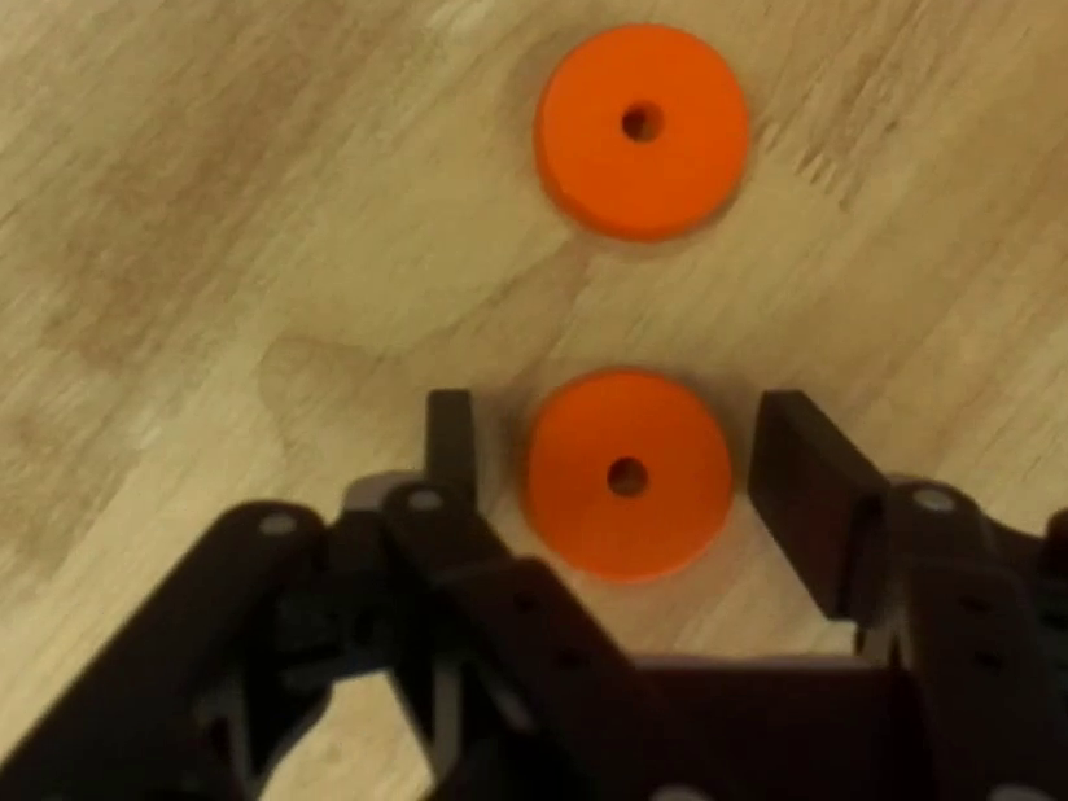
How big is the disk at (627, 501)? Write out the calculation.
Physical span ~ 3.6 cm
Edge pixels: (627, 368), (627, 582)
Apparent span = 582 - 368 = 214 px
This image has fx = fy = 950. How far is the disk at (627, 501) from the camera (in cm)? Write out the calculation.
Depth = focal length * physical span / apparent span = 950 * 3.6 / 214 = 16.0 cm
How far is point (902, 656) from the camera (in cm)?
9.2
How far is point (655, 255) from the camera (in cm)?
17.2
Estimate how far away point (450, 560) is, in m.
0.11
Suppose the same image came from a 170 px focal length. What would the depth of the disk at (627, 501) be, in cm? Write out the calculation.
Depth = focal length * physical span / apparent span = 170 * 3.6 / 214 = 2.9 cm
